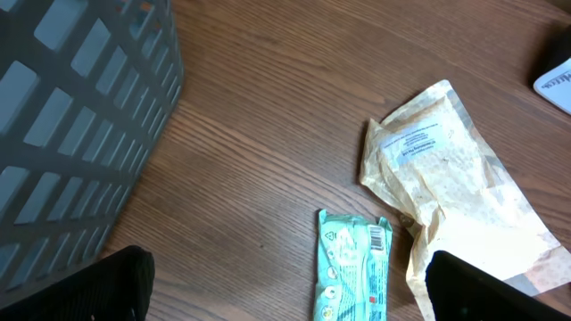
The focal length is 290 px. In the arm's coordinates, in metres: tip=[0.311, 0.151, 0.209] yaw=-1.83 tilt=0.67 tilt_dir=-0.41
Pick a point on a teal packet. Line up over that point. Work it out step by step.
Teal packet: at (353, 246)
Where the gripper would land: (260, 234)
Error right in the picture ≈ 0.093 m
Error up in the picture ≈ -0.011 m
Picture right, in the arm's axes = (cos(yaw), sin(yaw)) = (cos(-1.83), sin(-1.83)) = (-0.256, -0.967)
Picture up, in the arm's axes = (-sin(yaw), cos(yaw)) = (0.967, -0.256)
Move = error right × picture right + error up × picture up = 0.093 × (-0.256, -0.967) + (-0.011) × (0.967, -0.256) = (-0.034, -0.087) m
Target = tip + move = (0.311, 0.151) + (-0.034, -0.087) = (0.277, 0.064) m
Distance to move = √((-0.034)² + (-0.087)²) = 0.093 m
Lined up before the move (within 0.02 m)? 0.093 ≥ 0.02, so no
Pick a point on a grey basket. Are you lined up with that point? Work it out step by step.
Grey basket: at (92, 69)
Where the gripper would land: (260, 234)
Error right in the picture ≈ -0.092 m
Error up in the picture ≈ 0.086 m
Picture right, in the arm's axes = (cos(yaw), sin(yaw)) = (cos(-1.83), sin(-1.83)) = (-0.256, -0.967)
Picture up, in the arm's axes = (-sin(yaw), cos(yaw)) = (0.967, -0.256)
Move = error right × picture right + error up × picture up = -0.092 × (-0.256, -0.967) + 0.086 × (0.967, -0.256) = (0.107, 0.067) m
Target = tip + move = (0.311, 0.151) + (0.107, 0.067) = (0.418, 0.218) m
Distance to move = √(0.107² + 0.067²) = 0.126 m
Lined up (within 0.02 m)? 0.126 ≥ 0.02, so no
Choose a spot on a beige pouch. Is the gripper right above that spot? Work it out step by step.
Beige pouch: at (433, 170)
Where the gripper would land: (260, 234)
Error right in the picture ≈ 0.169 m
Error up in the picture ≈ 0.065 m
Picture right, in the arm's axes = (cos(yaw), sin(yaw)) = (cos(-1.83), sin(-1.83)) = (-0.256, -0.967)
Picture up, in the arm's axes = (-sin(yaw), cos(yaw)) = (0.967, -0.256)
Move = error right × picture right + error up × picture up = 0.169 × (-0.256, -0.967) + 0.065 × (0.967, -0.256) = (0.020, -0.180) m
Target = tip + move = (0.311, 0.151) + (0.020, -0.180) = (0.331, -0.029) m
Distance to move = √(0.020² + (-0.180)²) = 0.181 m
Lined up (within 0.02 m)? 0.181 ≥ 0.02, so no
